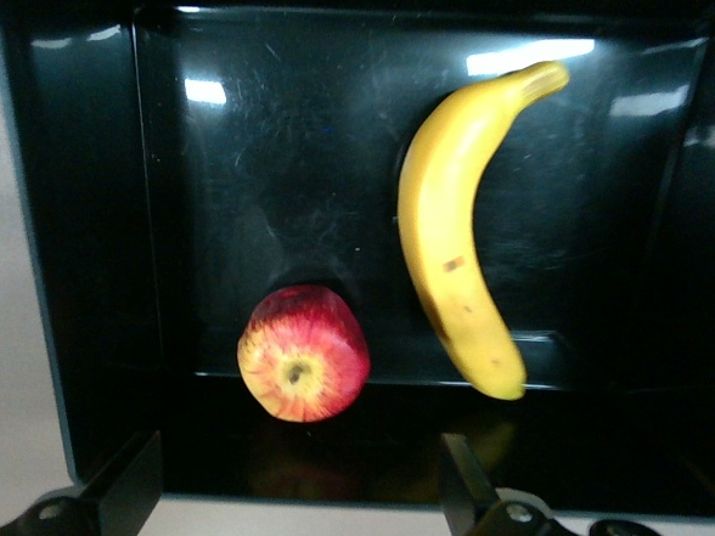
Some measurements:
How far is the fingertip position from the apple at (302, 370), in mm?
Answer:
Distance is 77 mm.
